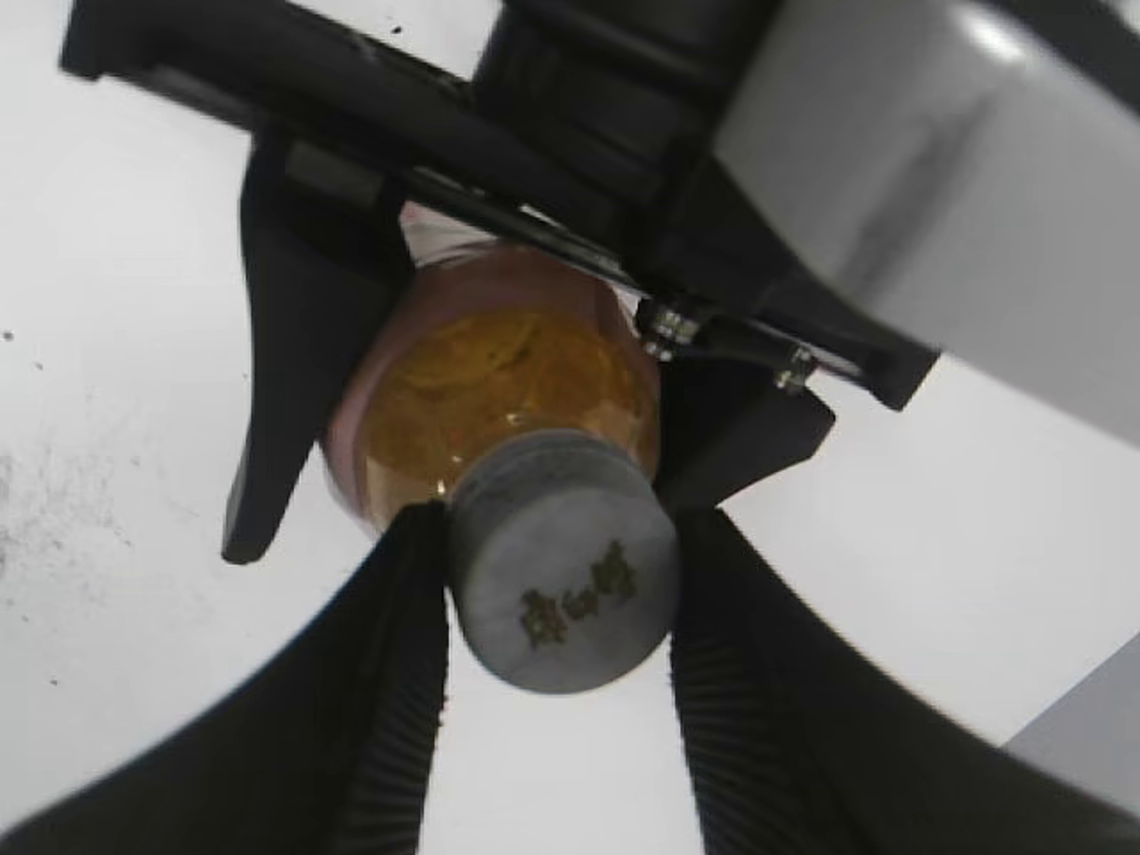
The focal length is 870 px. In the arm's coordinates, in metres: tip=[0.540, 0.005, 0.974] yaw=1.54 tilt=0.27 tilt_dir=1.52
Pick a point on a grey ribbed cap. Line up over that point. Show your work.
Grey ribbed cap: pixel (561, 581)
Where the gripper would land: (566, 577)
Offset right in the picture ≈ -0.005 m
Offset up in the picture ≈ 0.012 m
Picture right, in the arm's axes = (cos(yaw), sin(yaw)) = (cos(1.54), sin(1.54)) = (0.031, 1.000)
Picture up, in the arm's axes = (-sin(yaw), cos(yaw)) = (-1.000, 0.031)
Move = offset right · picture right + offset up · picture up = -0.005 · (0.031, 1.000) + 0.012 · (-1.000, 0.031) = (-0.012, -0.005) m
New position = tip + move = (0.540, 0.005) + (-0.012, -0.005) = (0.528, 0.000) m
Distance to move = √((-0.012)² + (-0.005)²) = 0.013 m
Lined up before the move (within 0.02 m)? 0.013 < 0.02, so yes
